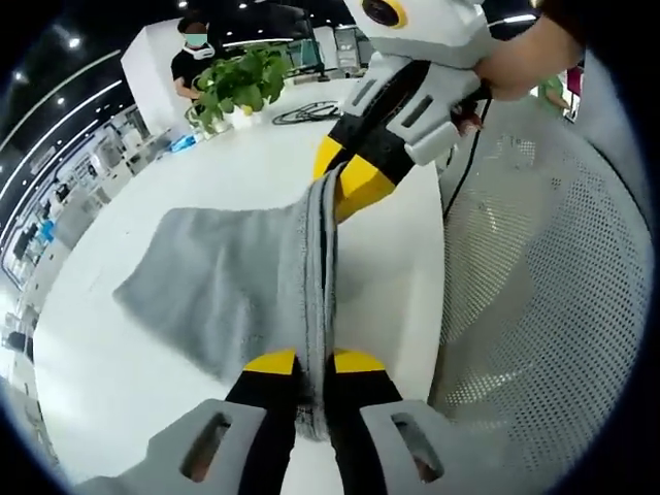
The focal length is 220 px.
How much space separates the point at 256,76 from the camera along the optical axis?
1.573 feet

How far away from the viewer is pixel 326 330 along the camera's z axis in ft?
0.320

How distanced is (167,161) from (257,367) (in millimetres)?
933

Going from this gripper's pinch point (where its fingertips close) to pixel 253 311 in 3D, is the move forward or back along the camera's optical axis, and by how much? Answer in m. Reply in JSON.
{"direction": "forward", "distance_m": 0.057}

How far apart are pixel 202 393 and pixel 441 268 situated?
0.825 feet

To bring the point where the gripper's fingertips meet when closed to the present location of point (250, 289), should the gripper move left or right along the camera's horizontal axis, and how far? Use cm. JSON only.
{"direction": "left", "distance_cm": 6.5}

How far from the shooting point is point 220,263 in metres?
0.225

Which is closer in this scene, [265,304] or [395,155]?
[395,155]

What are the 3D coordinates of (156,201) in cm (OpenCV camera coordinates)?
(-41.0, -12.3, 42.1)

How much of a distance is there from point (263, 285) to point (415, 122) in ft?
0.599

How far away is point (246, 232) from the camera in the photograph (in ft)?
0.833

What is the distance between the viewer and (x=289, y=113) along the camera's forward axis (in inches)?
25.46

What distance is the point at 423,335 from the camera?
152 millimetres

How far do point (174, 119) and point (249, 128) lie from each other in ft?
8.912

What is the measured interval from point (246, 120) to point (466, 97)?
2.421 feet

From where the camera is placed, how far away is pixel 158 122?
222.6 cm

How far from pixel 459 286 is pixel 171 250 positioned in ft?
1.162

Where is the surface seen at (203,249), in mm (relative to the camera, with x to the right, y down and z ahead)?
(-146, -2, 245)

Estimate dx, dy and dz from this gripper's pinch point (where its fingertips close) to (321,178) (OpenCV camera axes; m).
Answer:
(0.003, -0.095, 0.007)

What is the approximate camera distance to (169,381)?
0.489 feet

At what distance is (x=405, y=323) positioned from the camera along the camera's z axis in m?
0.162

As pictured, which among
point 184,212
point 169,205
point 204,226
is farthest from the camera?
point 169,205

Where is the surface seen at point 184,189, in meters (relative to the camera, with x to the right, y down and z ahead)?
(-0.311, -0.140, 0.413)

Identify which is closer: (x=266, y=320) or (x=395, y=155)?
(x=395, y=155)

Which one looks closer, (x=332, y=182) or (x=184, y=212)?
(x=332, y=182)

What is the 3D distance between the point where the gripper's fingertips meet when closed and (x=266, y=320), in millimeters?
69

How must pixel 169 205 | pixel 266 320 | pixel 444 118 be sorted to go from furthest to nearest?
pixel 169 205 → pixel 266 320 → pixel 444 118
